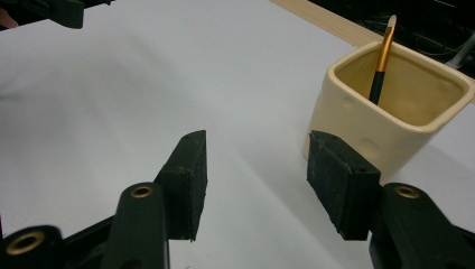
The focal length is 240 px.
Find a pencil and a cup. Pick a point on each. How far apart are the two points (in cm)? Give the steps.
Pencil: at (376, 86), depth: about 20.2 cm
Cup: at (388, 129), depth: about 15.4 cm
Difference across the image: about 4.2 cm
Depth difference = 20.2 - 15.4 = 4.8 cm
Total distance = sqrt(difference across the image^2 + depth difference^2) = sqrt(4.2^2 + 4.8^2) = 6.4 cm
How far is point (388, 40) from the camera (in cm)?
19.5
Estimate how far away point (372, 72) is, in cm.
22.2
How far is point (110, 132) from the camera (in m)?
0.29
